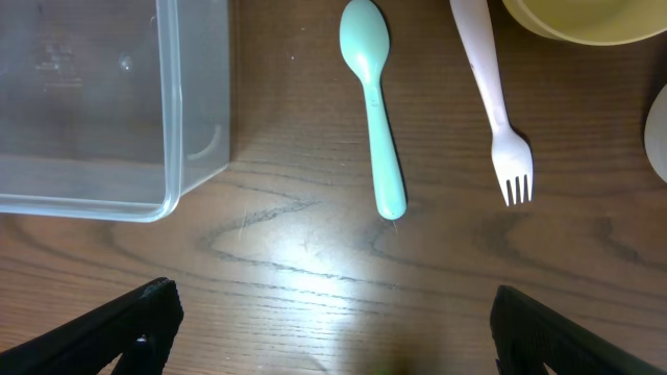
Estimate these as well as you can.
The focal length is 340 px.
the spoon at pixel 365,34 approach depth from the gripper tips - 7.1 inches
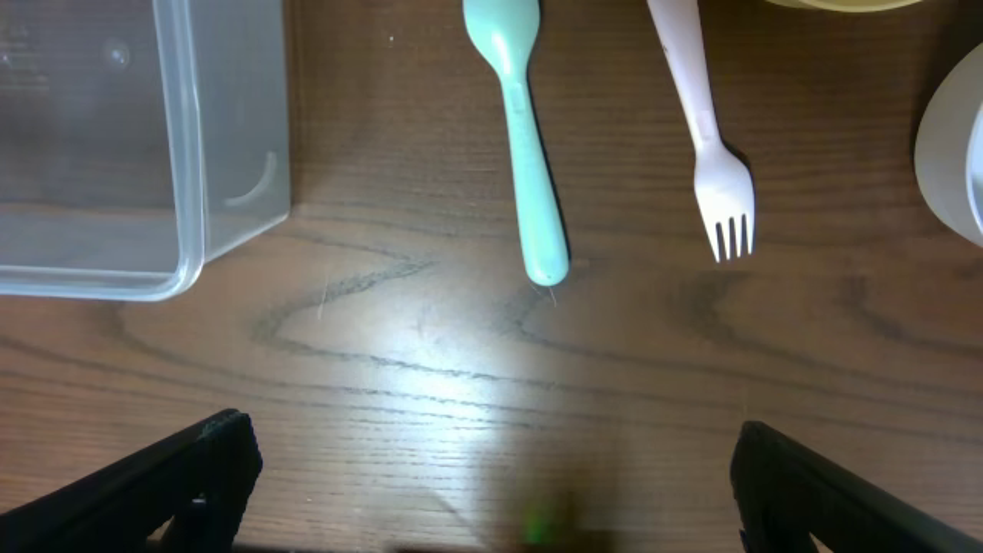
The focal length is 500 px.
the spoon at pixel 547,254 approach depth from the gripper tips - 6.3 inches
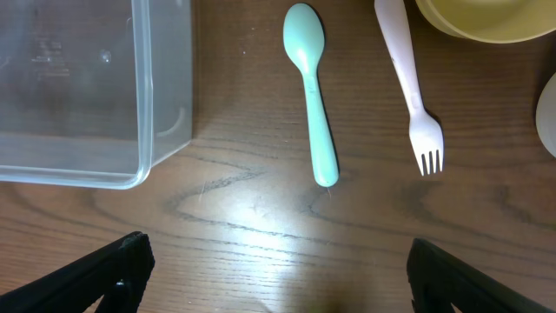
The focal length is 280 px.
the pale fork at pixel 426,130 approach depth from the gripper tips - 6.0 inches
